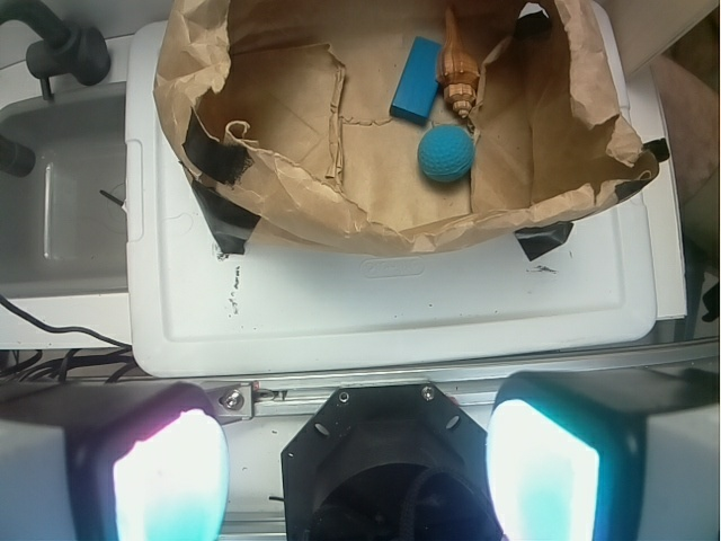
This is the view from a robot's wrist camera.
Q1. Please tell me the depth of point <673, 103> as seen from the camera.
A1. 14.2 inches

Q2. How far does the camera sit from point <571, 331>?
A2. 11.0 inches

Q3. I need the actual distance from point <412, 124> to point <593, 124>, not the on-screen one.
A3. 5.8 inches

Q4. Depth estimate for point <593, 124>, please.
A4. 6.7 inches

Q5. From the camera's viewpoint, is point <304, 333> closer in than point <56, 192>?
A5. Yes

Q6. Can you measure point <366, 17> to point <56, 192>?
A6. 12.6 inches

